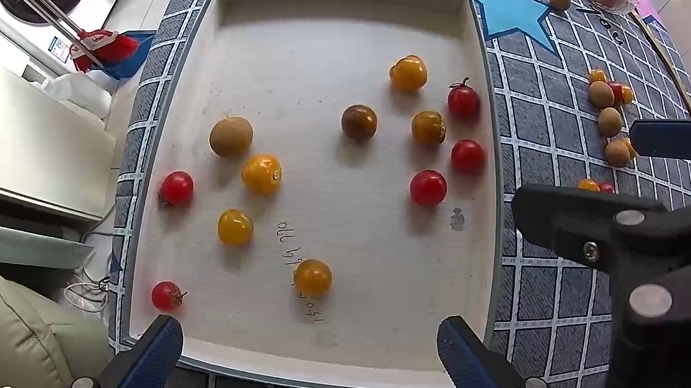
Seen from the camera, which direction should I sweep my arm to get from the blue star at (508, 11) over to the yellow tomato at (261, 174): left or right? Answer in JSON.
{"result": "left"}
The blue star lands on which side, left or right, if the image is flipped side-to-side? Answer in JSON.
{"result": "left"}
